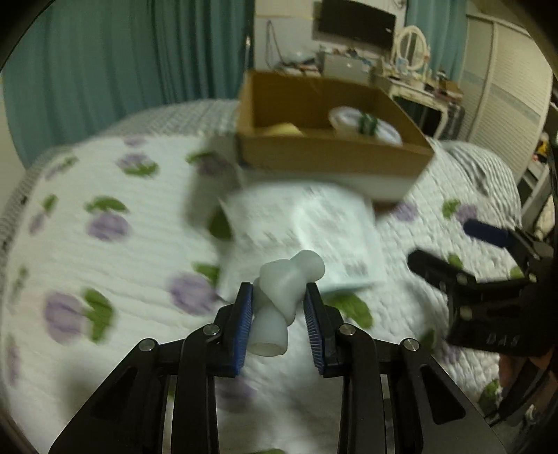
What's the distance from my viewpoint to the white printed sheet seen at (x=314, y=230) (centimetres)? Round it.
18 centimetres
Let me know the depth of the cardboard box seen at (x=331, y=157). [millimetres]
184 millimetres
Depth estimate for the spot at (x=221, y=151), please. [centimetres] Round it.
30 centimetres
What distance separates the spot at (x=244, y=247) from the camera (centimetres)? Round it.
18 centimetres
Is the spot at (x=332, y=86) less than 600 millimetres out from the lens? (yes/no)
Yes
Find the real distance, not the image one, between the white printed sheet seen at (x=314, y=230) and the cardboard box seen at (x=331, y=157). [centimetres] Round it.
7 centimetres
